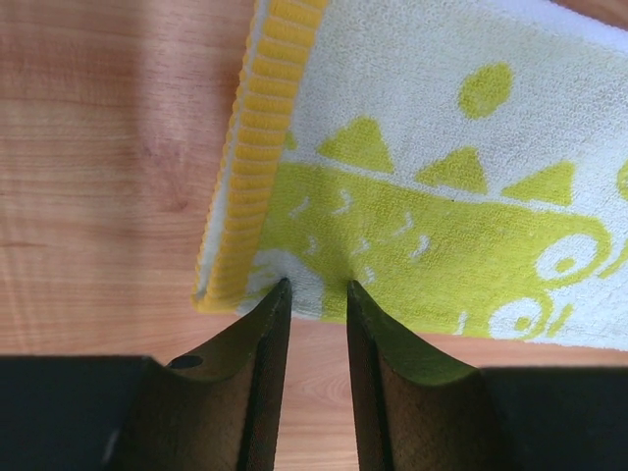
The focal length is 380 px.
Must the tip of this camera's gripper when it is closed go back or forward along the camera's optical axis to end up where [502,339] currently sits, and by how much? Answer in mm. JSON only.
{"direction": "forward", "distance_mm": 35}

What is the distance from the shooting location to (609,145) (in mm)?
128

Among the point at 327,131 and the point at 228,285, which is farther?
the point at 228,285

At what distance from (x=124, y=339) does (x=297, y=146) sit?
0.111m

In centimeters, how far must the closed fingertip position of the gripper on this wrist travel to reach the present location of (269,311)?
4.3

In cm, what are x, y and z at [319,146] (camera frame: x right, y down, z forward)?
(0.0, -2.8, 11.8)

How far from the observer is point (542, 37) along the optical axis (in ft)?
0.348

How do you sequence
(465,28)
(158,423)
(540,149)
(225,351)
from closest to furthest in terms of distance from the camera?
(158,423) < (225,351) < (465,28) < (540,149)

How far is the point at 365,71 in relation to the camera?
4.22 inches

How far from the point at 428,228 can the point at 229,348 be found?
3.49 inches

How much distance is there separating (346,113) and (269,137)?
0.079 ft

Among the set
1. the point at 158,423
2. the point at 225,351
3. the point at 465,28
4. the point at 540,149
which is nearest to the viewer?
the point at 158,423

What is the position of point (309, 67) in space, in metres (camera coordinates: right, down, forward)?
(-0.003, -0.047, 0.105)

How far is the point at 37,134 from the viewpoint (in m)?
0.107

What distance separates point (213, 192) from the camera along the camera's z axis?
0.124 m

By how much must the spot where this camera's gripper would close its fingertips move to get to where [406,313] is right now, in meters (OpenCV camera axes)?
(0.038, 0.012, 0.016)

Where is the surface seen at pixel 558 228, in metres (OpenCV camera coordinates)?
(0.093, -0.004, 0.148)

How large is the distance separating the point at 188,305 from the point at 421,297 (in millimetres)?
95

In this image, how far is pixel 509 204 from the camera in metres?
0.140

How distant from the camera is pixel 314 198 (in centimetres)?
12.9

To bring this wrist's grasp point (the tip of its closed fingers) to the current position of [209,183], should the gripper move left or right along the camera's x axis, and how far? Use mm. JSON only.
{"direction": "left", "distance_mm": 34}

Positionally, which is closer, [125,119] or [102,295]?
[125,119]

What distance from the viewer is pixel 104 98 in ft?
0.340

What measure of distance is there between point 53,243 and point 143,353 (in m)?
0.064

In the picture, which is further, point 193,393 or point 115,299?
point 115,299

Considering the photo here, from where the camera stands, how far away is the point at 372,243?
14.3 cm

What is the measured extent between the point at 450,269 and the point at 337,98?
0.083 m
